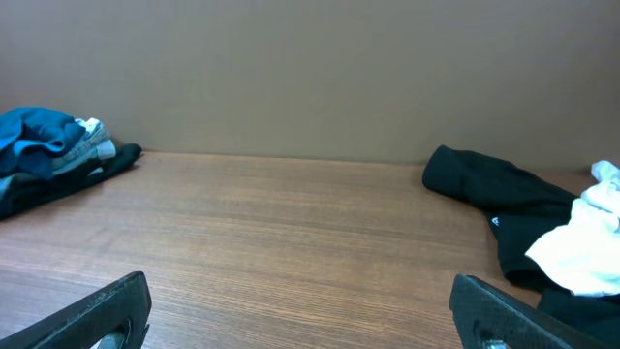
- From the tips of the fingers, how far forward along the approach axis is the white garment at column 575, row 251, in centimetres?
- 16 centimetres.
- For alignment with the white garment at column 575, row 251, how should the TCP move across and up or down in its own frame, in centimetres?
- Right: 25 centimetres, down: 11 centimetres.
